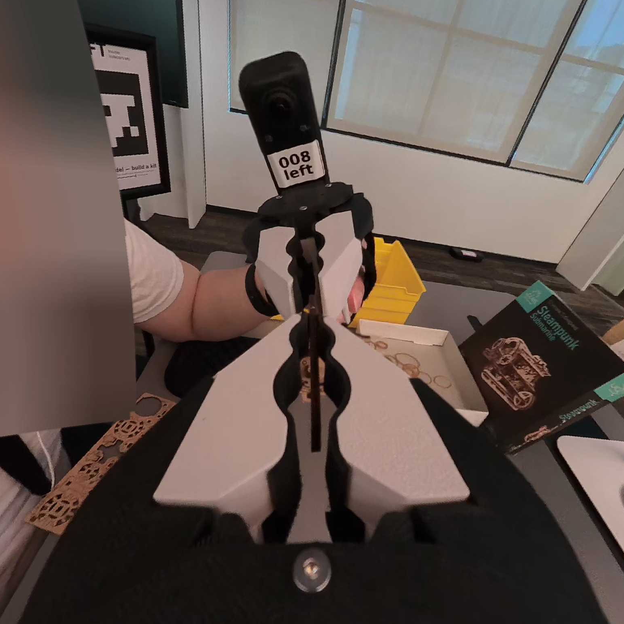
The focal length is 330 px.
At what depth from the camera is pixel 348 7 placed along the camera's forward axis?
235.0 centimetres

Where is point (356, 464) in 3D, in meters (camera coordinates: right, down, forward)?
(0.009, 0.033, 0.067)

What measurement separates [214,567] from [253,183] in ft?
9.894

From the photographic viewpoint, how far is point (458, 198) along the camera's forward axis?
291.6 centimetres

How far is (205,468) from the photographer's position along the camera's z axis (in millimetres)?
67

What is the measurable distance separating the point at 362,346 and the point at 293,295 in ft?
0.227

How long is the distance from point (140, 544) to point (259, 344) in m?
0.065

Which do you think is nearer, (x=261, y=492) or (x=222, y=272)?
(x=261, y=492)

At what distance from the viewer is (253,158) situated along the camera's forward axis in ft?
8.917

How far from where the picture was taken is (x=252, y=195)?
2.876 m

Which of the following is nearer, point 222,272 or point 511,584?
point 511,584

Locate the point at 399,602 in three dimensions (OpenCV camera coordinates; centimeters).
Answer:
(1.2, 4.2, 4.3)

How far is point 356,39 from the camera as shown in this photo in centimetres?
243.0

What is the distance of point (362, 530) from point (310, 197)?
317 millimetres

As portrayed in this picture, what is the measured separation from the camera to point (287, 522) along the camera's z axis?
31.0 centimetres

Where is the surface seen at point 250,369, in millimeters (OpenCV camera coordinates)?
(-19, 18, 98)

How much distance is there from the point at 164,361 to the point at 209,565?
46.7 cm

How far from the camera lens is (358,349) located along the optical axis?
4.19 inches

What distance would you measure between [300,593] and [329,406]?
1.358ft

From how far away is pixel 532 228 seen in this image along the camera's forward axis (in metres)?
3.057
